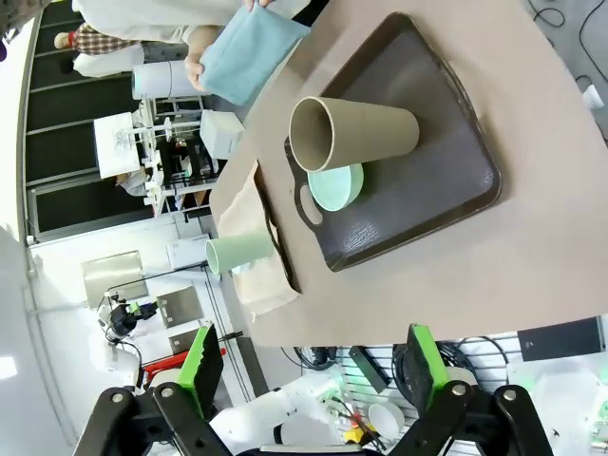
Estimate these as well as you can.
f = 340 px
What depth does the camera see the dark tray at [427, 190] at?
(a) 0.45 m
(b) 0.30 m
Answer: (a)
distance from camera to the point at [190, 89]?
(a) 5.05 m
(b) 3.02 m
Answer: (b)
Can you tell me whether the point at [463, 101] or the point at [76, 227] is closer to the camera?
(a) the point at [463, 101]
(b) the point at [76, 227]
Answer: (a)
